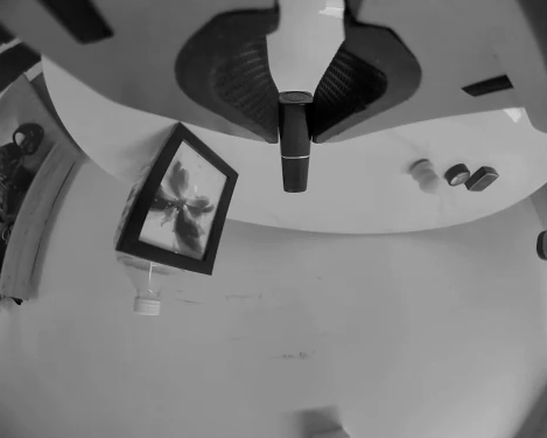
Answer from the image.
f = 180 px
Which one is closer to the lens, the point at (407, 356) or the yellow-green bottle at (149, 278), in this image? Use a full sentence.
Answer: Comparing the point at (407, 356) and the yellow-green bottle at (149, 278), the smaller distance from the camera belongs to the yellow-green bottle at (149, 278).
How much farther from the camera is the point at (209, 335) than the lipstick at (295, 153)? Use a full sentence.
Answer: The difference in camera distance, the point at (209, 335) minus the lipstick at (295, 153), is 253 millimeters.
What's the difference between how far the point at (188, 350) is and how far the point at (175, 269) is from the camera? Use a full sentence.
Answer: Measured from the camera, the point at (188, 350) sits behind the point at (175, 269) by 162 millimeters.
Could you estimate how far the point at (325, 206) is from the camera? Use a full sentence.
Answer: The estimated depth of the point at (325, 206) from the camera is 371 millimeters.
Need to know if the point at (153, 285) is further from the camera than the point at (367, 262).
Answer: No
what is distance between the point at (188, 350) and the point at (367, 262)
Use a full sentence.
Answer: The actual distance between the point at (188, 350) and the point at (367, 262) is close to 553 millimeters.
